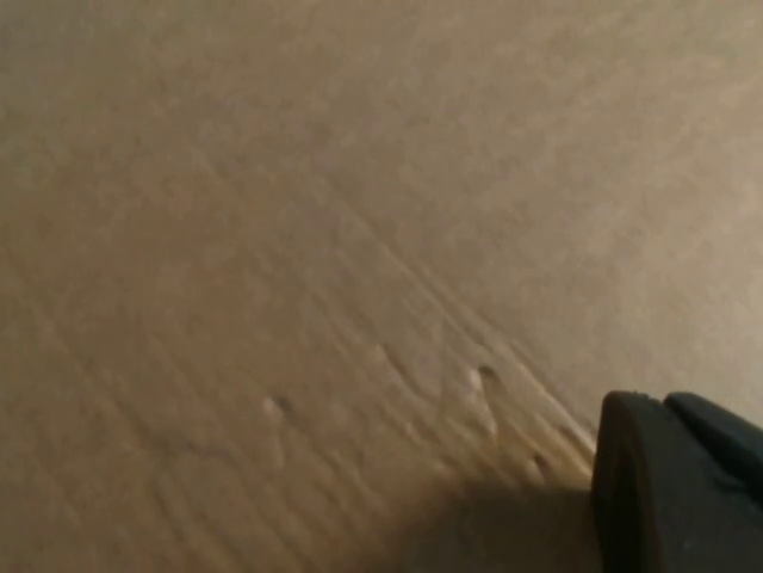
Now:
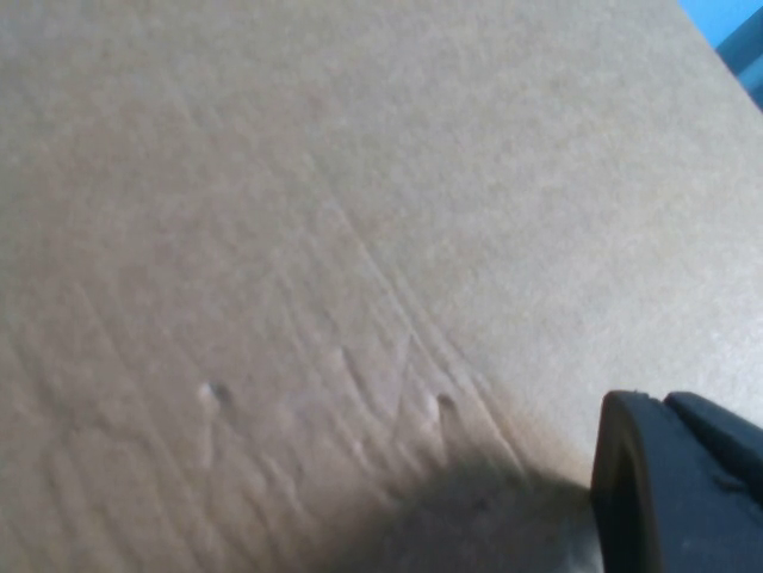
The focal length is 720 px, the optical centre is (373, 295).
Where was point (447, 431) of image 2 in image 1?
[491, 398]
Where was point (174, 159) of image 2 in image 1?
[209, 214]
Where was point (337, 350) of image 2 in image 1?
[377, 346]
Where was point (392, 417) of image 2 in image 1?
[437, 395]
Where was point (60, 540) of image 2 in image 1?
[174, 545]
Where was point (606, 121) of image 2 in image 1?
[614, 63]
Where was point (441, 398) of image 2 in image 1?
[482, 369]
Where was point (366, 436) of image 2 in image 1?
[415, 416]
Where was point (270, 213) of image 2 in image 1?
[298, 239]
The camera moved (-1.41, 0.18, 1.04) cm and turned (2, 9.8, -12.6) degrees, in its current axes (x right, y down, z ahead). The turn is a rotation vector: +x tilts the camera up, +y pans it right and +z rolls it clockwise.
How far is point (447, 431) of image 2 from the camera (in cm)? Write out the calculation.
In image 1: (491, 398)
Lens distortion: small
With the camera's turn undone = (491, 398) rotated by (-2, -9.8, 12.6) degrees = (340, 432)
Parallax in x = 340 - 447 = -107 px
Pixels from centre = 340 - 373 = -33 px
Depth = (focal length · move right - pixels from centre · move ahead) / parallax = (720 · (-1.41) - (-33) · 1.04) / (-107) = (-1015.2 - (-34.32)) / (-107) = -980.88 / (-107) = 9.2 cm
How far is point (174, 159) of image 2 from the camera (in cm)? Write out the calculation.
In image 1: (209, 214)
Lens distortion: small
With the camera's turn undone = (209, 214) rotated by (-2, -9.8, 12.6) degrees = (95, 186)
Parallax in x = 95 - 174 = -79 px
Pixels from centre = 95 - 373 = -278 px
Depth = (focal length · move right - pixels from centre · move ahead) / parallax = (720 · (-1.41) - (-278) · 1.04) / (-79) = (-1015.2 - (-289.12)) / (-79) = -726.08 / (-79) = 9.2 cm
